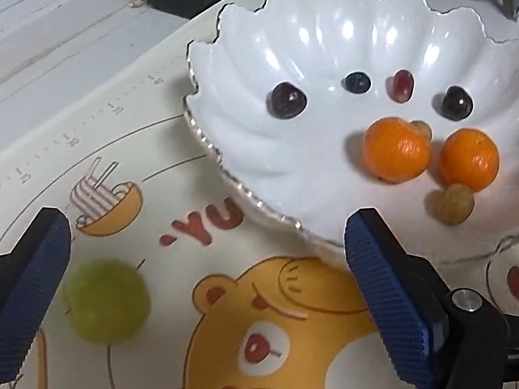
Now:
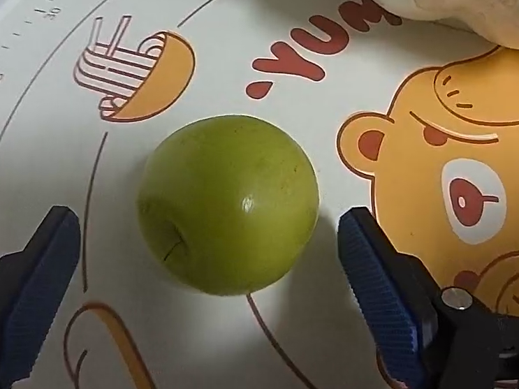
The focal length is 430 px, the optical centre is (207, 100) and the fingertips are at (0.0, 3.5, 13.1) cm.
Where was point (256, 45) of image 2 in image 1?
[180, 210]
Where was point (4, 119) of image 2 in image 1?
[22, 207]
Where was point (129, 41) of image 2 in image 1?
[109, 182]
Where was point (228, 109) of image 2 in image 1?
[142, 248]
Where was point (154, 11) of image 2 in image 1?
[132, 164]
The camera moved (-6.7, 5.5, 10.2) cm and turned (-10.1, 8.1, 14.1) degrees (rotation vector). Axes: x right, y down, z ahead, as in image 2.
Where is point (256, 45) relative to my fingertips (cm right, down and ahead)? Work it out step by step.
In image 1: (180, 210)
Lens distortion: small
Without the rotation = (180, 210) rotated by (10.1, -8.1, -14.1) degrees = (138, 144)
Disparity in x = 138 - 256 = -118 px
Pixels from centre = 138 - 207 = -69 px
Depth = (focal length * move right - pixels from centre * move ahead) / disparity = (430 * (-6.7) - (-69) * 10.2) / (-118) = (-2881 - (-703.8)) / (-118) = -2177.2 / (-118) = 18.5 cm
Right of the camera = (x - centre x) * depth / focal length = (256 - 207) * 18.5 / 430 = 2.1 cm
Down from the camera = (y - centre y) * depth / focal length = (45 - 100) * 18.5 / 430 = -2.4 cm
Offset = (right, down, depth) - fingertips = (2.1, -2.4, 18.5) - (0.0, 3.5, 13.1) = (2.1, -5.9, 5.4) cm
Would closing now pinch that exact spot? no
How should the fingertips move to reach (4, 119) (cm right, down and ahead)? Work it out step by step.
In image 1: (22, 207)
Lens distortion: too large to triangulate
Estimated depth ≈ 17.6 cm
Right of the camera ≈ -9.0 cm
Down from the camera ≈ 0.8 cm
Offset = (right, down, depth) - fingertips = (-9.0, 0.8, 17.6) - (0.0, 3.5, 13.1) = (-9.0, -2.7, 4.5) cm
Would closing now pinch that exact spot? no
